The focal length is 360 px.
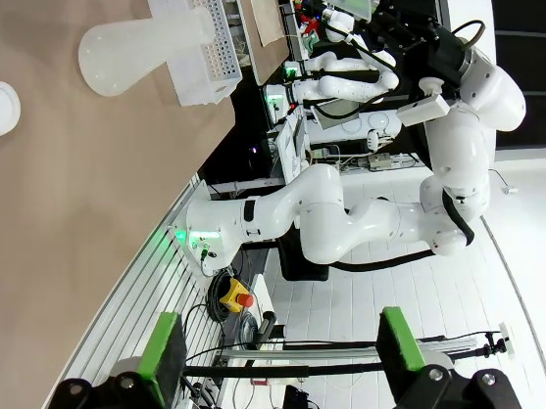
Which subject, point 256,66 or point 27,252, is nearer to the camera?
point 27,252

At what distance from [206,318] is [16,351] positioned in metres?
0.705

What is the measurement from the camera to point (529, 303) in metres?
2.486

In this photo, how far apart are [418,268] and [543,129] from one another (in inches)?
135.02

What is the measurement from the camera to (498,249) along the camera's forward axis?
3.097 meters

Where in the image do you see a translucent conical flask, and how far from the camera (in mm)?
[137, 51], 376 mm

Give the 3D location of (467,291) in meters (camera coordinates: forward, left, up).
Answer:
(2.903, -1.815, -0.798)

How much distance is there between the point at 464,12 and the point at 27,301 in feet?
15.983

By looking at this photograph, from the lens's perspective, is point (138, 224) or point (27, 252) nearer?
point (27, 252)

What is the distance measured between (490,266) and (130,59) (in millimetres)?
3608

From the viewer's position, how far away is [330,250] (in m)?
0.742

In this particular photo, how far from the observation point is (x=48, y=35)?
322 mm

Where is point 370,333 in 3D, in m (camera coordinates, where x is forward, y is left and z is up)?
(2.883, -0.848, -1.125)

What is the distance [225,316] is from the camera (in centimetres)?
101.7

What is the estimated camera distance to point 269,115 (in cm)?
189.0

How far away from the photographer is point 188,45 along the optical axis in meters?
0.383

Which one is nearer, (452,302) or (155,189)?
(155,189)

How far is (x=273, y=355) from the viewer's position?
911 mm
